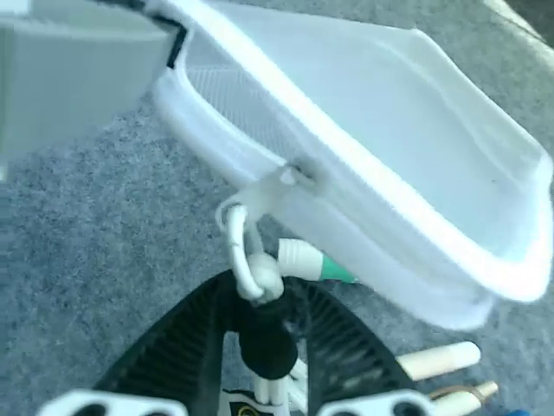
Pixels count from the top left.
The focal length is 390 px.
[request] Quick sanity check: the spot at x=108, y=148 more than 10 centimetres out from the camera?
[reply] Yes.
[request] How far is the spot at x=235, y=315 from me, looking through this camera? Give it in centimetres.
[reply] 11.4 centimetres.
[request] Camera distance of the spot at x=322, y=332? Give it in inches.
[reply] 3.9 inches.
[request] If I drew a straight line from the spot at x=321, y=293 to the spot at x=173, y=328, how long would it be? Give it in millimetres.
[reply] 42 millimetres.
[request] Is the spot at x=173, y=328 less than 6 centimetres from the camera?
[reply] No.
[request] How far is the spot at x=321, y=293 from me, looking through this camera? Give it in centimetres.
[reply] 11.4 centimetres.
